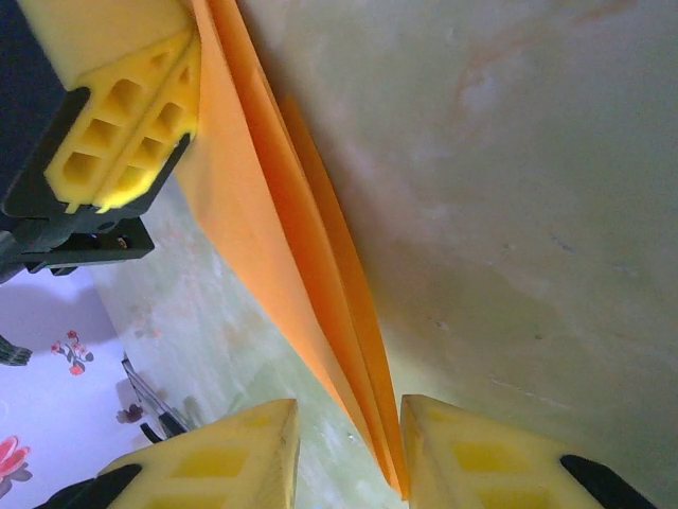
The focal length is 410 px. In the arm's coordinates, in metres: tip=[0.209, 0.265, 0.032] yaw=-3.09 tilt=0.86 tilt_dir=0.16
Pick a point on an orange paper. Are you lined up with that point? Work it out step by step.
Orange paper: at (255, 182)
Where the gripper would land if lowered straight down: (364, 405)
Offset right in the image ≈ -0.047 m
Offset up in the image ≈ 0.040 m
Image right, in the arm's axes = (cos(yaw), sin(yaw)) = (cos(-3.09), sin(-3.09)) = (-0.999, -0.052)
Image up, in the arm's axes = (-sin(yaw), cos(yaw)) = (0.052, -0.999)
Move = offset right · image right + offset up · image up = -0.047 · (-0.999, -0.052) + 0.040 · (0.052, -0.999) = (0.049, -0.038) m
Goal = tip + move = (0.209, 0.265) + (0.049, -0.038) = (0.258, 0.227) m
Length of the move = √(0.049² + (-0.038)²) = 0.062 m
Lined up (within 0.02 m)? 0.062 ≥ 0.02, so no
